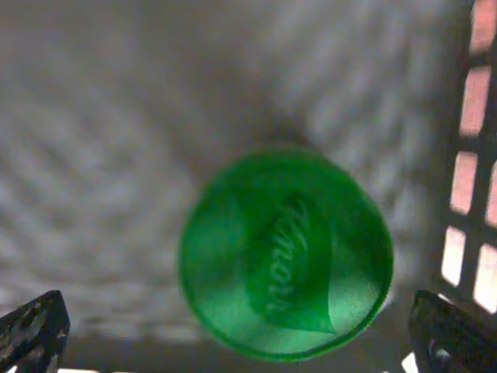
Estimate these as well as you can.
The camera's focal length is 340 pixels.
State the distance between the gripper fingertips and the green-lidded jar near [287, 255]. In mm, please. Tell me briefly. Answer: I'd put it at 20 millimeters.
